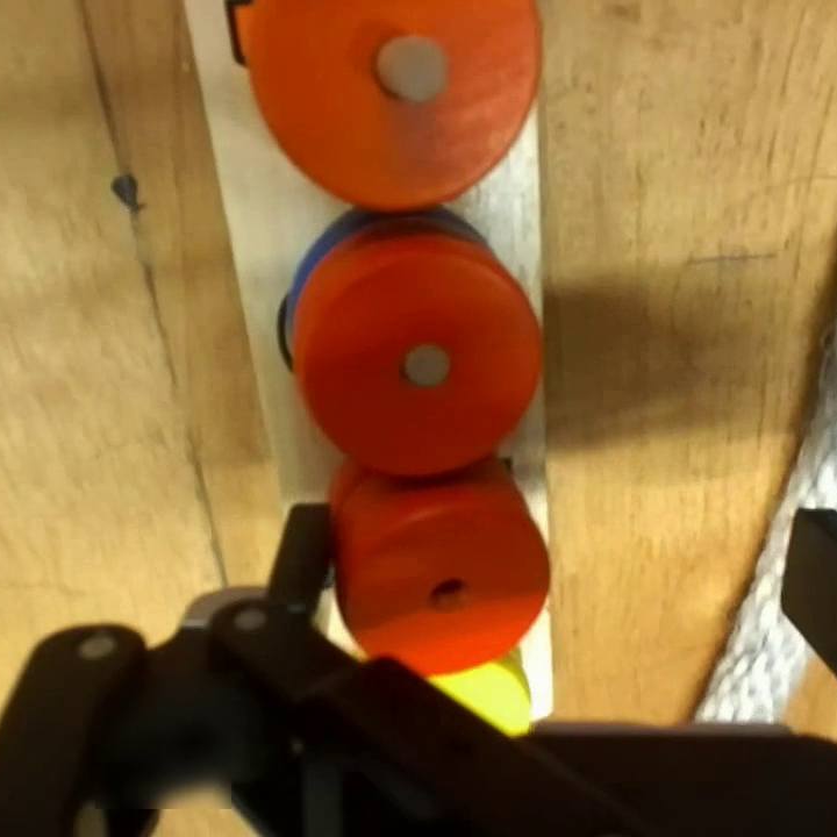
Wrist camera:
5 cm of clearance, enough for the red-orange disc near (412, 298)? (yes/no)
Yes.
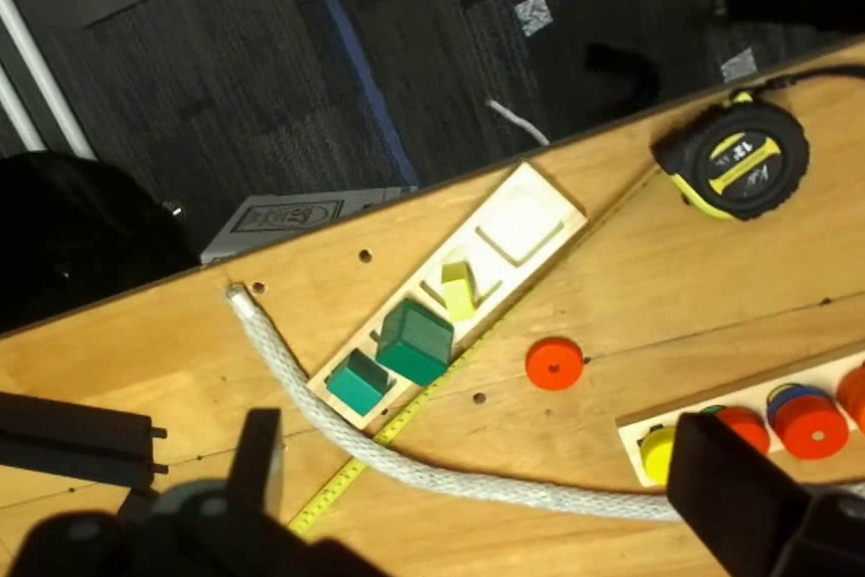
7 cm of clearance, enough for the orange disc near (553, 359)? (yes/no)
Yes.
